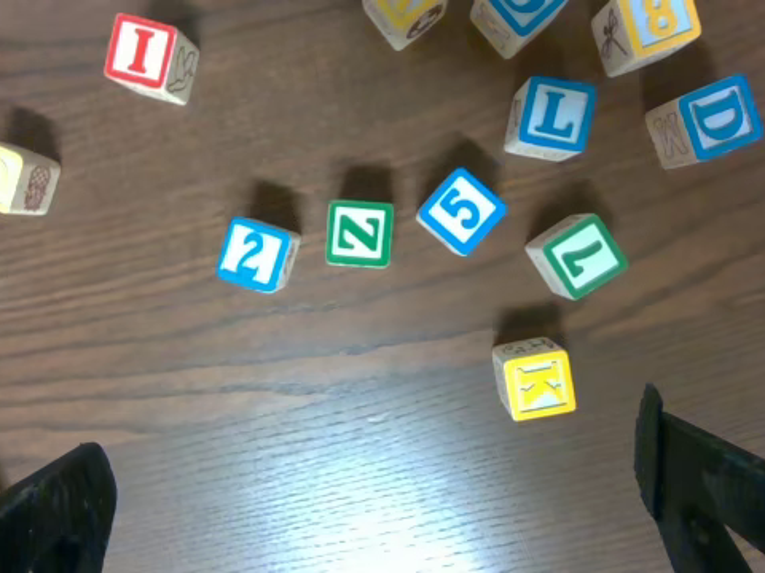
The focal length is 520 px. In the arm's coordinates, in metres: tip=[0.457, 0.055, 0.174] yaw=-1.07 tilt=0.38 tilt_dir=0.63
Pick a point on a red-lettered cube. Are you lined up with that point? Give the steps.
Red-lettered cube: at (150, 56)
Going straight down, the gripper lands at: (378, 333)
Error right in the picture ~ -0.105 m
Error up in the picture ~ 0.133 m
Picture right, in the arm's axes = (cos(yaw), sin(yaw)) = (cos(-1.07), sin(-1.07)) = (0.480, -0.877)
Picture up, in the arm's axes = (-sin(yaw), cos(yaw)) = (0.877, 0.480)
Move = error right * picture right + error up * picture up = -0.105 * (0.480, -0.877) + 0.133 * (0.877, 0.480) = (0.066, 0.156) m
New position = tip + move = (0.457, 0.055) + (0.066, 0.156) = (0.523, 0.211) m
Distance to move = sqrt(0.066**2 + 0.156**2) = 0.169 m
Lined up (within 0.02 m)? 0.169 >= 0.02, so no
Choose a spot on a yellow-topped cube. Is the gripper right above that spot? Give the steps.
Yellow-topped cube: at (529, 360)
Going straight down, the gripper lands at: (378, 333)
Error right in the picture ~ 0.072 m
Error up in the picture ~ -0.008 m
Picture right, in the arm's axes = (cos(yaw), sin(yaw)) = (cos(-1.07), sin(-1.07)) = (0.480, -0.877)
Picture up, in the arm's axes = (-sin(yaw), cos(yaw)) = (0.877, 0.480)
Move = error right * picture right + error up * picture up = 0.072 * (0.480, -0.877) + (-0.008) * (0.877, 0.480) = (0.028, -0.067) m
New position = tip + move = (0.457, 0.055) + (0.028, -0.067) = (0.485, -0.012) m
Distance to move = sqrt(0.028**2 + (-0.067)**2) = 0.073 m
Lined up (within 0.02 m)? 0.073 >= 0.02, so no
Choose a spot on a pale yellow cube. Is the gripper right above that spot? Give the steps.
Pale yellow cube: at (5, 177)
Going straight down, the gripper lands at: (378, 333)
Error right in the picture ~ -0.179 m
Error up in the picture ~ 0.077 m
Picture right, in the arm's axes = (cos(yaw), sin(yaw)) = (cos(-1.07), sin(-1.07)) = (0.480, -0.877)
Picture up, in the arm's axes = (-sin(yaw), cos(yaw)) = (0.877, 0.480)
Move = error right * picture right + error up * picture up = -0.179 * (0.480, -0.877) + 0.077 * (0.877, 0.480) = (-0.018, 0.194) m
New position = tip + move = (0.457, 0.055) + (-0.018, 0.194) = (0.439, 0.249) m
Distance to move = sqrt((-0.018)**2 + 0.194**2) = 0.195 m
Lined up (within 0.02 m)? 0.195 >= 0.02, so no
